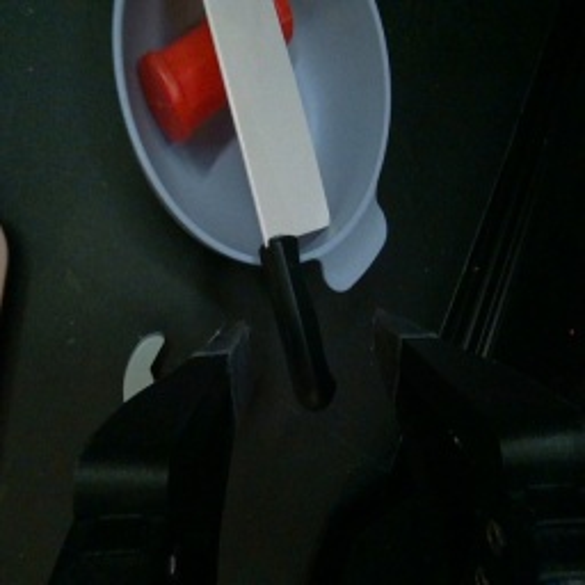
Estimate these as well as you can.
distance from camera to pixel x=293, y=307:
15.6 centimeters
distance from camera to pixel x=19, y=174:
17.1 centimeters
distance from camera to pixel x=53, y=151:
17.5 centimeters
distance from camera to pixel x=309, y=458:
22.4 centimeters
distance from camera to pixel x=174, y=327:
19.6 centimeters
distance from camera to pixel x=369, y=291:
23.5 centimeters
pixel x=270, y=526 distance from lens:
21.6 centimeters
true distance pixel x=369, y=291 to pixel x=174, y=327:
12.2 centimeters
